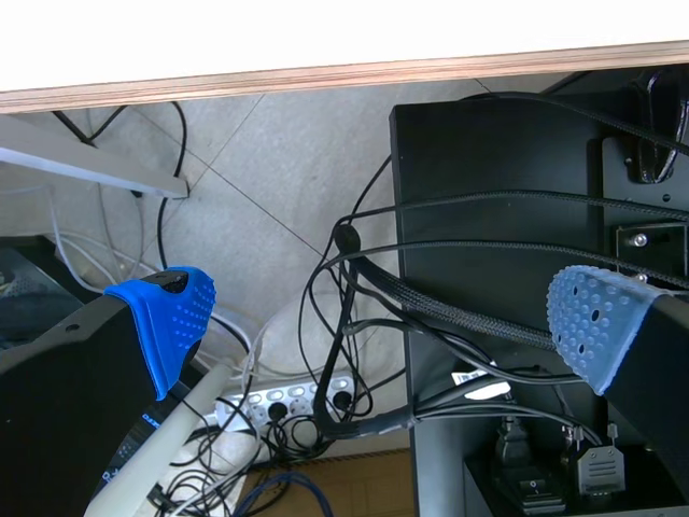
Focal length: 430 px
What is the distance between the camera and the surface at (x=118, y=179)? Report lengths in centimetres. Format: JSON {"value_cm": 60.5}
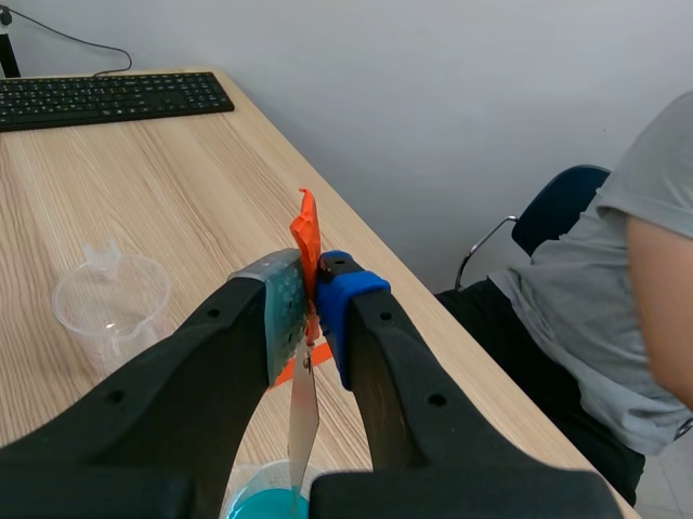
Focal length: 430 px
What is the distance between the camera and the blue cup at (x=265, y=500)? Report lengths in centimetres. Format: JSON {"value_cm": 34.0}
